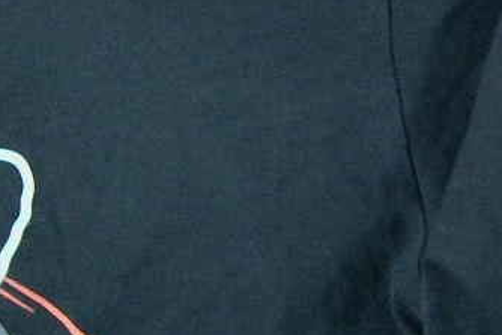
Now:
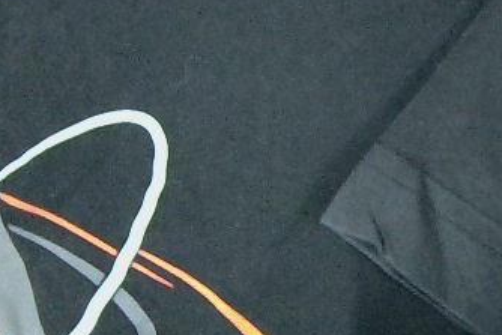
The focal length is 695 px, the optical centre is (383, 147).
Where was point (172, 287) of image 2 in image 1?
[33, 313]
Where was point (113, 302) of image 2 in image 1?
out of view
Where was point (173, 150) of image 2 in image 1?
[39, 187]
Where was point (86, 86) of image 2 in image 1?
out of view
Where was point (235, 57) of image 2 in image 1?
[97, 104]
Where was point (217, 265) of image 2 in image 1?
[73, 294]
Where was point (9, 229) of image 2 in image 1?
out of view
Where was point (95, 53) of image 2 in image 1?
out of view
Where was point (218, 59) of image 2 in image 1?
[82, 105]
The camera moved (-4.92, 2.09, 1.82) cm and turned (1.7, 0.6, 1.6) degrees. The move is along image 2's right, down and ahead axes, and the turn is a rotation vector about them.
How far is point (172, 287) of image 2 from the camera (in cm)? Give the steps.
Same point in image 1: (33, 313)
Lens distortion: small
Corrected for the turn = (33, 313) rotated by (-1.7, -0.6, -1.6) degrees = (26, 346)
Shift in x = 26 − 172 = -146 px
Pixels from centre = 26 − 383 = -357 px
Depth = (focal length × move right − pixels from centre × move ahead) / shift = (695 × (-4.92) − (-357) × 1.82) / (-146) = (-3419.4 − (-649.74)) / (-146) = -2769.66 / (-146) = 19.0 cm
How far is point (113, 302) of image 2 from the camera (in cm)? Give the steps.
Same point in image 1: out of view, so can't triangulate
Depth by eye ≈ 19.1 cm
